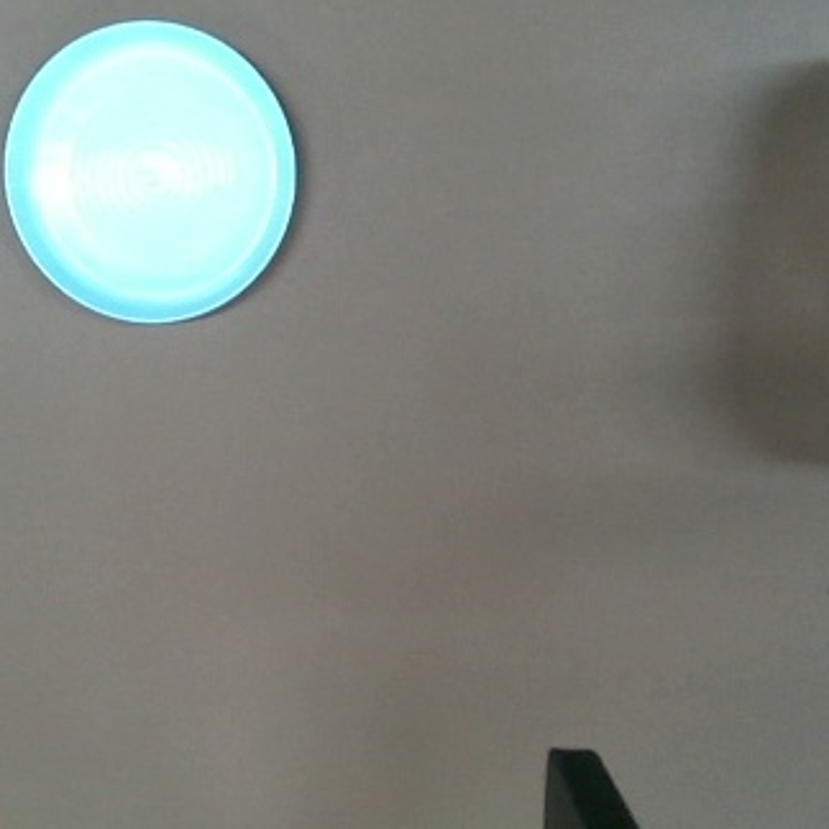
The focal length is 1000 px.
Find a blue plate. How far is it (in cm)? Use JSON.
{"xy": [149, 157], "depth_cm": 63.1}
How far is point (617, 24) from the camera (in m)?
0.613
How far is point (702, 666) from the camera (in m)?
0.688
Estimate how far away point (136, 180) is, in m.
0.634
